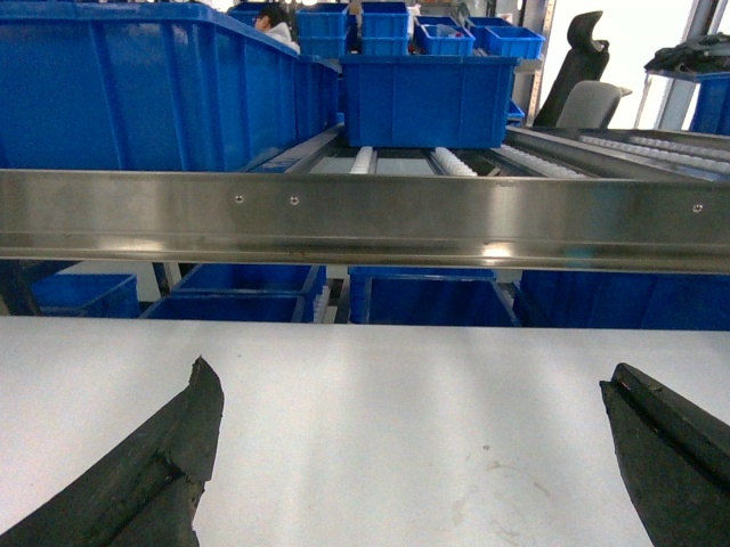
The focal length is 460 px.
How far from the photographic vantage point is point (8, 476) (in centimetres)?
37.1

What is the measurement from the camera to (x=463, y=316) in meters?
1.22

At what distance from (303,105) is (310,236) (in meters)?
0.49

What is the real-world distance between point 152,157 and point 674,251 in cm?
56.1

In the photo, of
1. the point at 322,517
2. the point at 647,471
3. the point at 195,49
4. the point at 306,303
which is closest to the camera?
the point at 647,471

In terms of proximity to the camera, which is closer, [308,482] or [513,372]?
[308,482]

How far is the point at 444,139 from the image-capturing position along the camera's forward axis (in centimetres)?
92.0

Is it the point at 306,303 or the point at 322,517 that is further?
the point at 306,303

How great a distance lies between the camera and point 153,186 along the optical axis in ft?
1.49

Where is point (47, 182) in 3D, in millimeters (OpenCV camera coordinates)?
(-329, -101, 457)

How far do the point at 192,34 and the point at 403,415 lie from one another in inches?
15.78

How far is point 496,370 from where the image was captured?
1.618ft

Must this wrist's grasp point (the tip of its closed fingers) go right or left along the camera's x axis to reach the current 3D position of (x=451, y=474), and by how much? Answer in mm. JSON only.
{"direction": "right", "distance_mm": 52}

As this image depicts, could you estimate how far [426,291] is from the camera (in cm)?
119.8

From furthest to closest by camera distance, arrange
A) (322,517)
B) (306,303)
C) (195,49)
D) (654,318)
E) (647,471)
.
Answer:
1. (306,303)
2. (654,318)
3. (195,49)
4. (322,517)
5. (647,471)

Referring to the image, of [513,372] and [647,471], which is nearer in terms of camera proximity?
[647,471]

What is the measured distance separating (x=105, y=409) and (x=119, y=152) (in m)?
0.26

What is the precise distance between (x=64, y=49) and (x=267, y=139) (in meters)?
0.27

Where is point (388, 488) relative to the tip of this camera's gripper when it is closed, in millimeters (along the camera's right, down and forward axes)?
(0, 140, 265)

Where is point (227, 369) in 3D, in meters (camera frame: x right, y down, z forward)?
(-0.157, 0.090, 0.483)

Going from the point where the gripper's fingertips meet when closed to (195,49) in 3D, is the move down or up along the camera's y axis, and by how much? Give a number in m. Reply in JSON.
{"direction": "up", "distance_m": 0.239}

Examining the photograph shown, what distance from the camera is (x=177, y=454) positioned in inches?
3.08

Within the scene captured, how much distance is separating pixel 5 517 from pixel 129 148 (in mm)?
335

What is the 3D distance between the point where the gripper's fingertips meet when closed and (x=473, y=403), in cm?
37.1

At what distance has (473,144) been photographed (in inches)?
36.39

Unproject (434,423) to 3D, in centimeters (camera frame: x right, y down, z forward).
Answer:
(5.2, 12.9, 42.6)

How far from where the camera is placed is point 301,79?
853mm
